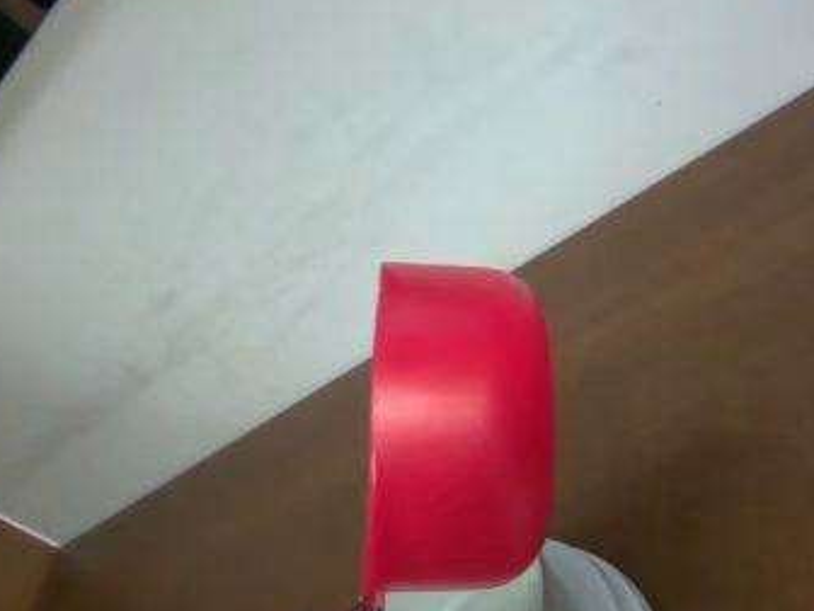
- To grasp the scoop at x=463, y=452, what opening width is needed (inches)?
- 1.0 inches
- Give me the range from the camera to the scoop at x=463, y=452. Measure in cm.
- 9.9 centimetres
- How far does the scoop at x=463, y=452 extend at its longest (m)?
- 0.044 metres
